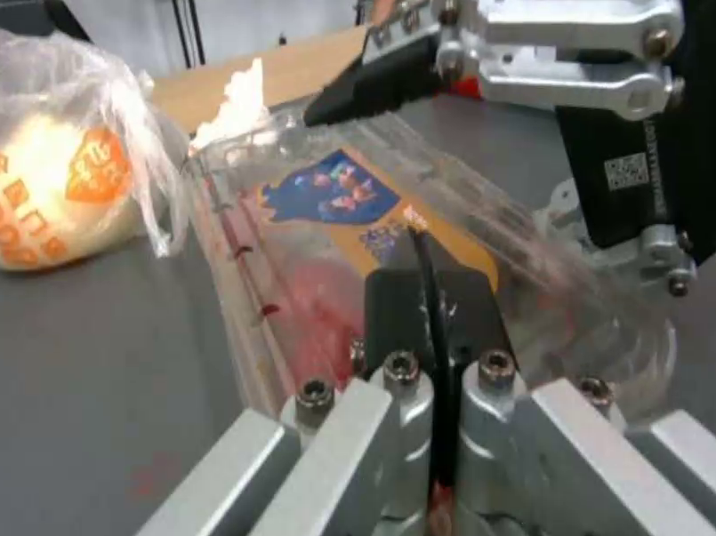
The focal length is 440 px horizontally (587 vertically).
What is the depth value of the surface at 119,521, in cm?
12.5
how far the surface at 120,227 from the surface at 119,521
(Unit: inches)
5.7
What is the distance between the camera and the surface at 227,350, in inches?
6.8
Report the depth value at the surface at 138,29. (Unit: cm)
240.6
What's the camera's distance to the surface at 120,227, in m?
0.236
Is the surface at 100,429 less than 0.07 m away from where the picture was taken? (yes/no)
No
